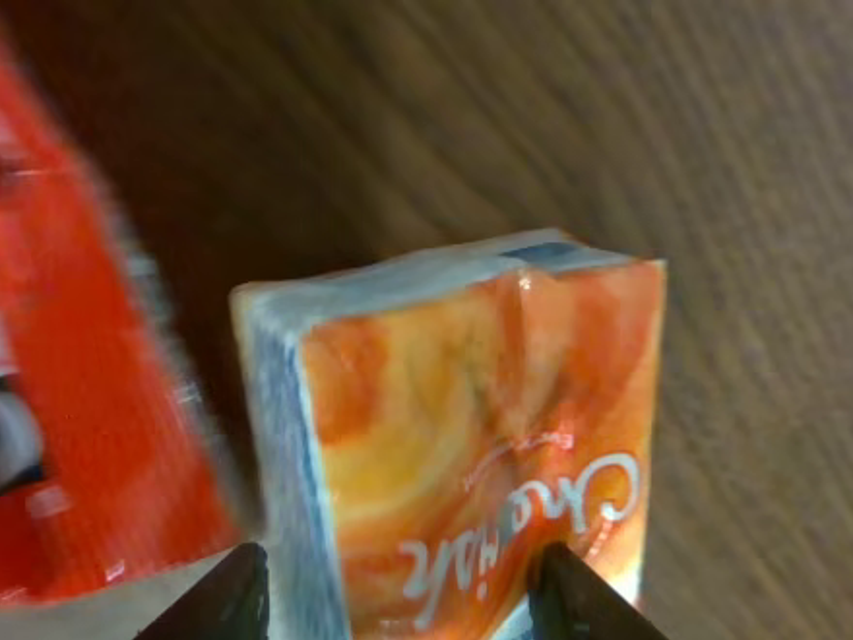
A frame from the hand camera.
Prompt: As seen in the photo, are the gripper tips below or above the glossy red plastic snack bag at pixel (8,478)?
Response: below

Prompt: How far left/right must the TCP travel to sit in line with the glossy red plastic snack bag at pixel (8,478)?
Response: left 0.048 meters

